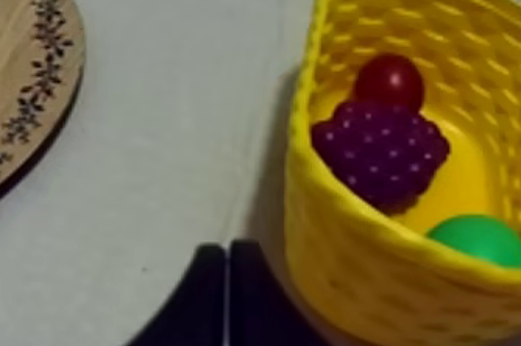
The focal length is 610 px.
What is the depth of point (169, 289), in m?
0.284
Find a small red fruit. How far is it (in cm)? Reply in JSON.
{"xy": [392, 80], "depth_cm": 37.2}
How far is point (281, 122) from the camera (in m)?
0.379
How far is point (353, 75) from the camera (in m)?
0.394
